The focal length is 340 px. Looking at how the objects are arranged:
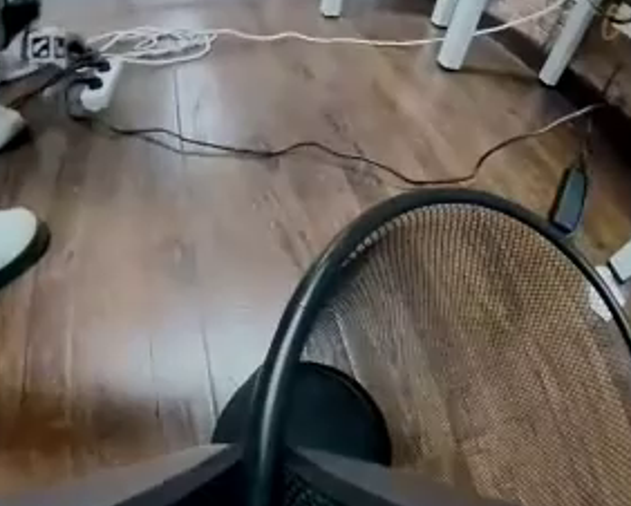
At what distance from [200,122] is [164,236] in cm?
27.9

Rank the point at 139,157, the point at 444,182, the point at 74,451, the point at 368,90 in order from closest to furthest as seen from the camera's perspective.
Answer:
the point at 74,451, the point at 139,157, the point at 444,182, the point at 368,90

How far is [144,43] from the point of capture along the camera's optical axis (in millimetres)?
785

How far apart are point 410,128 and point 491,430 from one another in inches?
22.52

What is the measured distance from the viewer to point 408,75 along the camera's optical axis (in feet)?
2.773

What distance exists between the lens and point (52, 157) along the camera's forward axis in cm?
50.5

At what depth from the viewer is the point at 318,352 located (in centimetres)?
38.3

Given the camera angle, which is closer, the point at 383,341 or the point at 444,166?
the point at 383,341

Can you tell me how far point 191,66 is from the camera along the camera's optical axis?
0.731 metres

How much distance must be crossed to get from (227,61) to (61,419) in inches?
32.22

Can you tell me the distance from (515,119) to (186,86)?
2.670 feet

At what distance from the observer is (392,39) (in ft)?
3.273

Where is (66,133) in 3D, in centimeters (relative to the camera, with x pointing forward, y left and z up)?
(54.6, 48.4, 25.1)

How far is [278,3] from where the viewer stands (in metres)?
1.078

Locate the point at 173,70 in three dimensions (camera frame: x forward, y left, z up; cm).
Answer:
(71.2, 32.4, 44.2)

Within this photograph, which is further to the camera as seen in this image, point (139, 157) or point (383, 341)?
point (139, 157)

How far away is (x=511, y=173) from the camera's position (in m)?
0.660

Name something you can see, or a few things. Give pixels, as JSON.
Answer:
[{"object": "mesh wastebasket", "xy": [495, 350]}]
